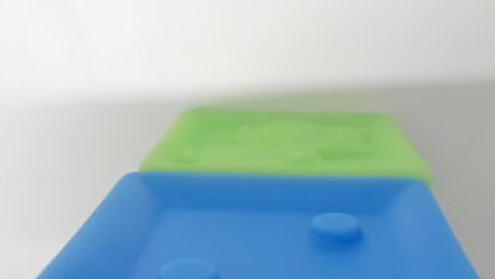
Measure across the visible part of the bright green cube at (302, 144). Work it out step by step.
True size ≈ 5.3 cm
Edge pixels: (162, 139), (413, 149)
Size in the image = √((413 - 162)² + (149 - 139)²) = 251 px
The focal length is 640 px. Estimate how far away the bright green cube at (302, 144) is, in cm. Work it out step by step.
Depth = focal length × true size / size in the image = 640 × 5.3 / 251 = 13.5 cm
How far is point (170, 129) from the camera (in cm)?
14.7
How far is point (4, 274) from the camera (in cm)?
17.3
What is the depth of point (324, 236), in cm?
9.3
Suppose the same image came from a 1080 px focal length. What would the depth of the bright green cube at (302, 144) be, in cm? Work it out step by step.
Depth = focal length × true size / size in the image = 1080 × 5.3 / 251 = 22.8 cm
